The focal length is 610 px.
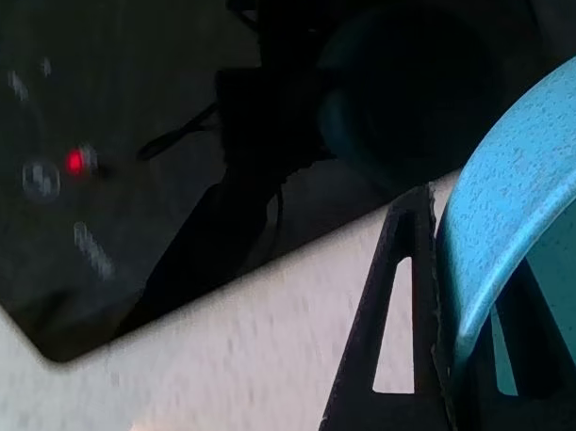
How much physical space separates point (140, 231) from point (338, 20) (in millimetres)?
109

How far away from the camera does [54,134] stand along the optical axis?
0.754 feet

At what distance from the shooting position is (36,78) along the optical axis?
0.224 metres

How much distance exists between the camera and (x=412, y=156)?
0.245 meters

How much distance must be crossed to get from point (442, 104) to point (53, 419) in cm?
21.0

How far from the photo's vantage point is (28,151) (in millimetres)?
232

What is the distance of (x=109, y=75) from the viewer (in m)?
0.225

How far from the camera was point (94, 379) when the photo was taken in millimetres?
268

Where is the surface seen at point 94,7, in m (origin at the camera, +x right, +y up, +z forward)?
(-0.063, 0.070, 0.220)

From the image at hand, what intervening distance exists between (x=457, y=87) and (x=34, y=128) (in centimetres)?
15.7

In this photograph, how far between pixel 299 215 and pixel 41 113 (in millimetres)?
98

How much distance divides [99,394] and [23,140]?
11.0cm

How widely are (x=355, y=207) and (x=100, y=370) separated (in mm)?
126

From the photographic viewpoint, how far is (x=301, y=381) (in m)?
0.273

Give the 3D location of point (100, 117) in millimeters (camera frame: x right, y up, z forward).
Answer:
(-64, 35, 229)

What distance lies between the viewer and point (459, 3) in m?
0.234

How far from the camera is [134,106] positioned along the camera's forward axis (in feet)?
0.751

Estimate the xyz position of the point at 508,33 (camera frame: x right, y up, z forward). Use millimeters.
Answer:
(89, 73, 237)
